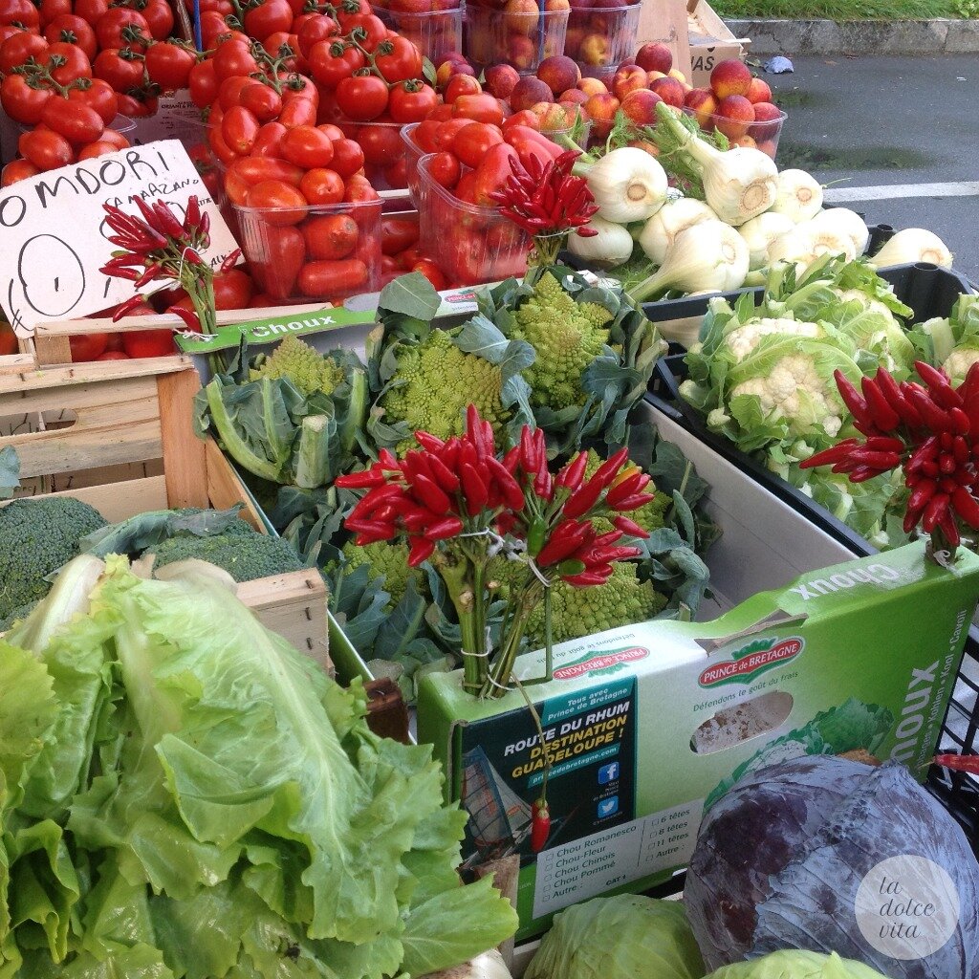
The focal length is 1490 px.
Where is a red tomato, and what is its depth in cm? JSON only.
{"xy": [332, 278], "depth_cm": 160.8}
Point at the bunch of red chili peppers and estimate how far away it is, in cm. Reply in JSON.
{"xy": [165, 256], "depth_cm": 129.5}
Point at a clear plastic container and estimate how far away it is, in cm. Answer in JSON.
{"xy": [314, 250], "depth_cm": 161.1}
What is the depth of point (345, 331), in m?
1.444
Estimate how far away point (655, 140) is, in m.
1.880
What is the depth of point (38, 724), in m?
0.863
